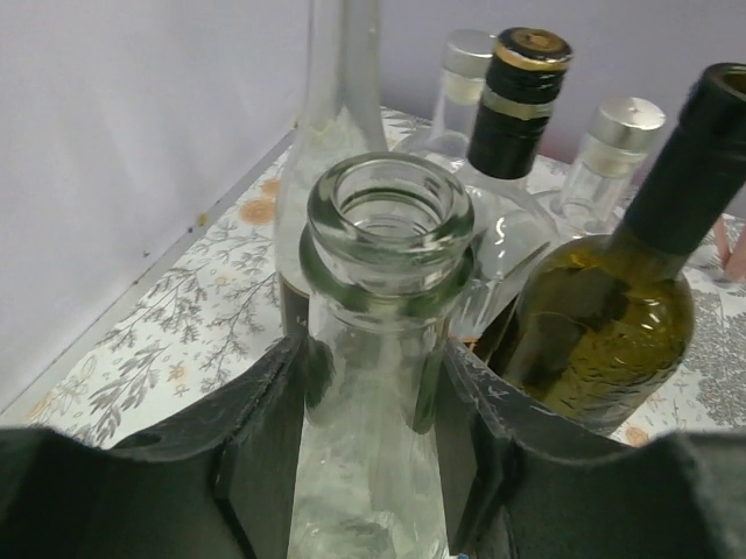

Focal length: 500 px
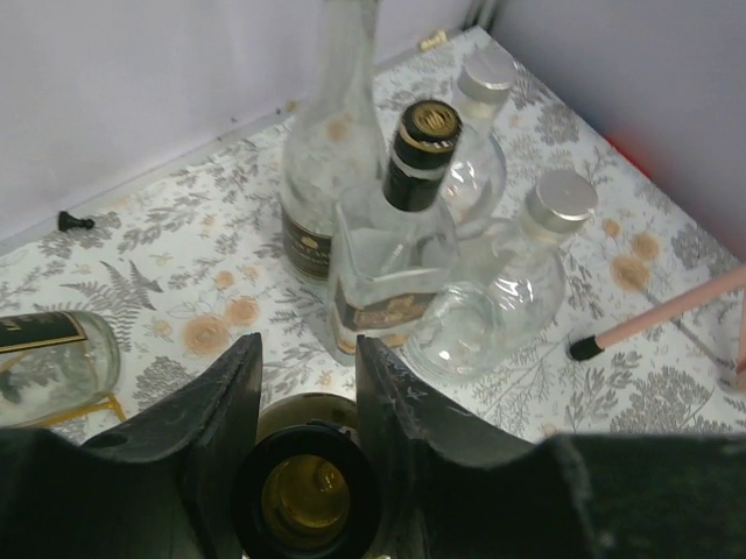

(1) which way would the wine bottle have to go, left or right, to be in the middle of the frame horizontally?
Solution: right
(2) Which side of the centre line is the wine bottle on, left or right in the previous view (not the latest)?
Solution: right
